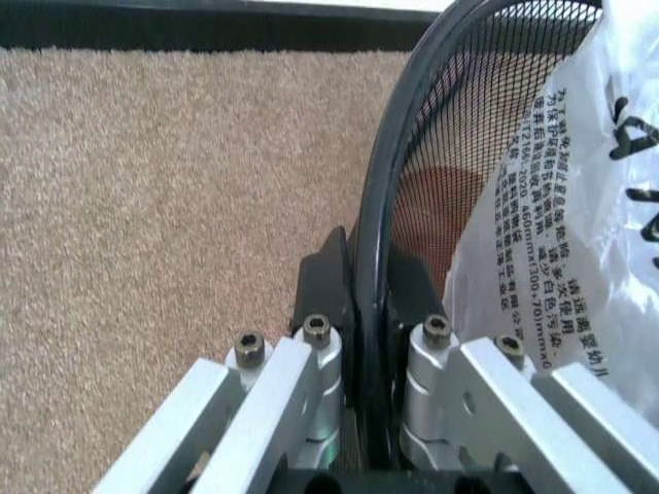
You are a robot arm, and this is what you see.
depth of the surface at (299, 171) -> About 37.8 centimetres
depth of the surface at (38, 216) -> About 28.4 centimetres
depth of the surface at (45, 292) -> About 27.5 centimetres
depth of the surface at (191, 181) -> About 33.5 centimetres
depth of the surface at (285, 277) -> About 34.7 centimetres
